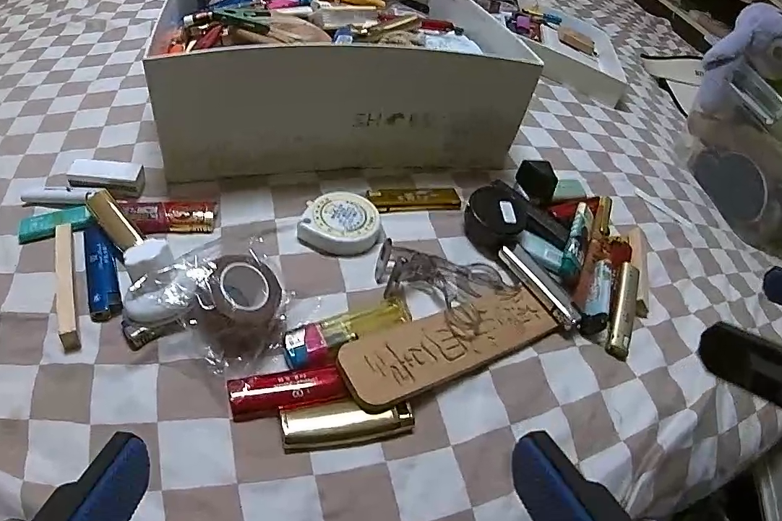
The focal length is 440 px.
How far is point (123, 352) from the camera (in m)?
0.243
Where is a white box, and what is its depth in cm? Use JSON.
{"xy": [342, 115], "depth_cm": 31.3}
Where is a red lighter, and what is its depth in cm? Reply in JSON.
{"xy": [288, 390], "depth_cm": 23.6}
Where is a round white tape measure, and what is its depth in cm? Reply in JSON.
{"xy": [340, 224], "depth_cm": 30.2}
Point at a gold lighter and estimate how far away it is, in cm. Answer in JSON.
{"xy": [346, 426], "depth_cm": 22.8}
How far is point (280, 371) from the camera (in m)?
0.247
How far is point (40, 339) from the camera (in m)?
0.237
